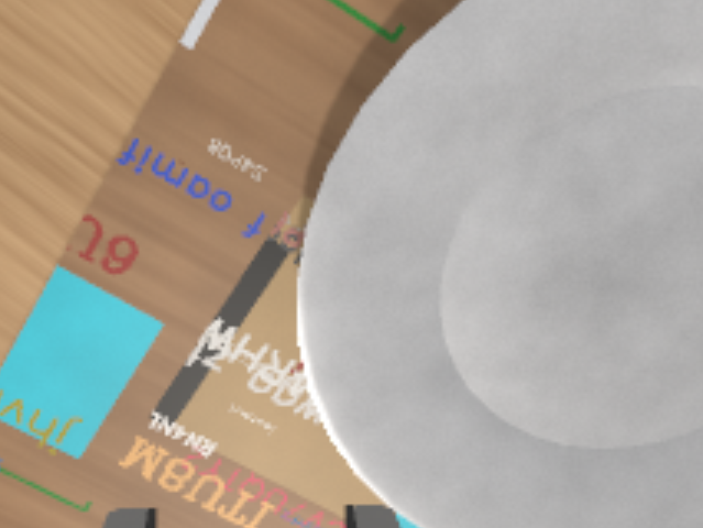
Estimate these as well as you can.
Question: Pixel (x=533, y=470) farther than pixel (x=216, y=140) by (centimetres)? Digits only.
Answer: 4.1

Question: Pixel (x=480, y=348) farther than pixel (x=262, y=4) by (centimetres)? Digits only.
Answer: 3.9

Question: How far away does the plate at (x=671, y=239) sit from the point where this was shot (centimetres)? Digits only.
Answer: 24.9

